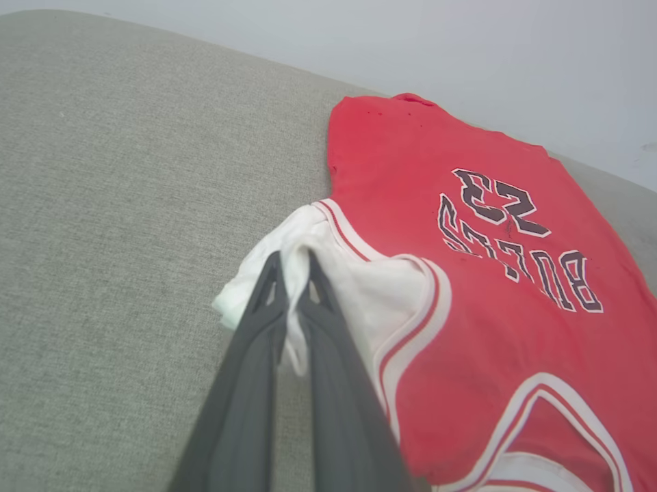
in the picture how much farther away pixel 567,205 is than pixel 55,206
About 7.3in.
in the picture how much farther away pixel 75,73 is than pixel 201,184
About 1.8in.
in the picture how much farther away pixel 40,76 is than pixel 204,203
About 1.6in.
